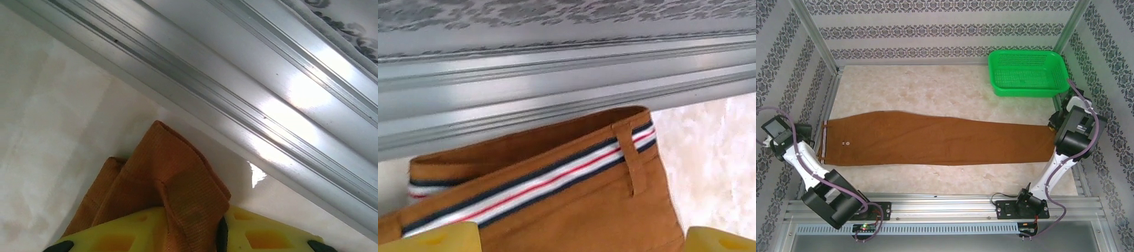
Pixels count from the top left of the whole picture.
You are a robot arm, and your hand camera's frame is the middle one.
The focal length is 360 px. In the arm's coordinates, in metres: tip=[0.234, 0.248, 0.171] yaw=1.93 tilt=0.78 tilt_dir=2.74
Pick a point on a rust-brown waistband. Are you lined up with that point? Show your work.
Rust-brown waistband: at (561, 177)
Where the gripper would land if lowered straight down: (453, 186)
Error right in the image ≈ 0.066 m
Error up in the image ≈ 0.003 m
Image right, in the arm's axes = (cos(yaw), sin(yaw)) = (cos(1.93), sin(1.93)) = (-0.352, 0.936)
Image up, in the arm's axes = (-sin(yaw), cos(yaw)) = (-0.936, -0.352)
Move = error right × image right + error up × image up = 0.066 × (-0.352, 0.936) + 0.003 × (-0.936, -0.352) = (-0.026, 0.061) m
Target = tip + move = (0.234, 0.248) + (-0.026, 0.061) = (0.208, 0.309) m
Length of the move = √((-0.026)² + 0.061²) = 0.066 m
Lined up (within 0.02 m)? 0.066 ≥ 0.02, so no
